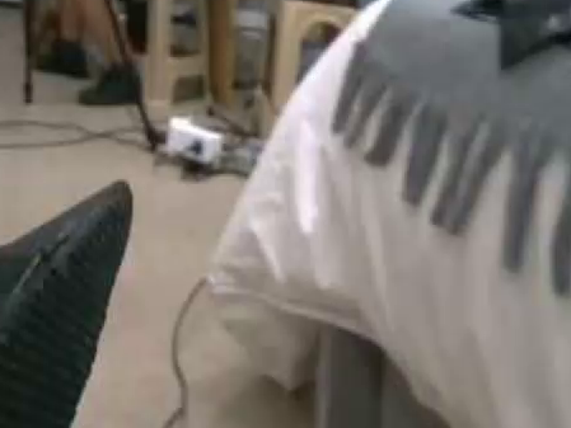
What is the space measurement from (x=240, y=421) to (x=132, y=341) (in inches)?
10.40

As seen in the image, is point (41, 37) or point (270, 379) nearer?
point (270, 379)

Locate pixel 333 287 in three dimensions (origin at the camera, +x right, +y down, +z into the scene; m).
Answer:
(0.059, 0.065, 0.739)

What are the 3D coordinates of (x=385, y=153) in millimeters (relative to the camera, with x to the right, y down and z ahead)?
(106, -49, 643)

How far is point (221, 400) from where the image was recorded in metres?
1.014

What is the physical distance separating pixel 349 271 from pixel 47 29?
2.408 meters

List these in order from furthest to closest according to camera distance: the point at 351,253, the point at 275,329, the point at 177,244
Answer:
the point at 177,244, the point at 275,329, the point at 351,253

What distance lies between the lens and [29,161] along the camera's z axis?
1831mm

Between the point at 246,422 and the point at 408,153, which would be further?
the point at 246,422

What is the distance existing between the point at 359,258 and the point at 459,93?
0.656 feet

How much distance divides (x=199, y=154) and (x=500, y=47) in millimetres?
1474

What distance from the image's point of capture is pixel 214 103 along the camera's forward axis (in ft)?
8.737

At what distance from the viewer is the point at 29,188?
167.2cm

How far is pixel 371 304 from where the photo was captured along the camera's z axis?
0.661 metres

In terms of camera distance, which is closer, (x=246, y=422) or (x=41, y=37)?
(x=246, y=422)

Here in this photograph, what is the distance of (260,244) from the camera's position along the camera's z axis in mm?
852

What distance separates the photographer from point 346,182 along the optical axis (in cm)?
71.7

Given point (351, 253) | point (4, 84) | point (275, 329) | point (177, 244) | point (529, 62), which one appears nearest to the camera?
point (529, 62)

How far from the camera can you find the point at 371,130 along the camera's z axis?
67.5 centimetres

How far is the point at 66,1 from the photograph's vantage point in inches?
100.33

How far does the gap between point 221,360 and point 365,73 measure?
0.540 metres

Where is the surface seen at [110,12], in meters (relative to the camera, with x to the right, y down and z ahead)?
(-0.601, -0.528, 2.210)

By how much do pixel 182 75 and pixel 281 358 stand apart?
5.701 ft
